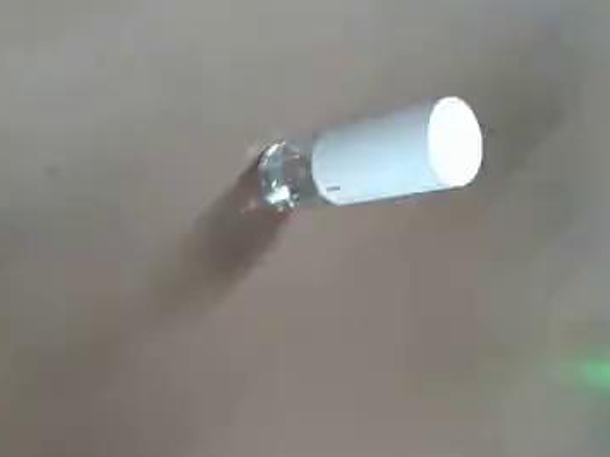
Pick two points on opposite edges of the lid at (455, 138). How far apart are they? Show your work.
Real size ~ 5.9 cm
Edges: (455, 98), (455, 186)
Size in the image = 186 - 98 = 88 px
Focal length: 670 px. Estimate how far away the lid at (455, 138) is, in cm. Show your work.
Depth = focal length * real size / size in the image = 670 * 5.9 / 88 = 44.9 cm
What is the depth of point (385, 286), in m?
0.671
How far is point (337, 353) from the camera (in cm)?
62.8
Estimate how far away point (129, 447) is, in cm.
49.7
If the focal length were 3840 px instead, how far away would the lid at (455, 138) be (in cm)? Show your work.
Depth = focal length * real size / size in the image = 3840 * 5.9 / 88 = 257.5 cm
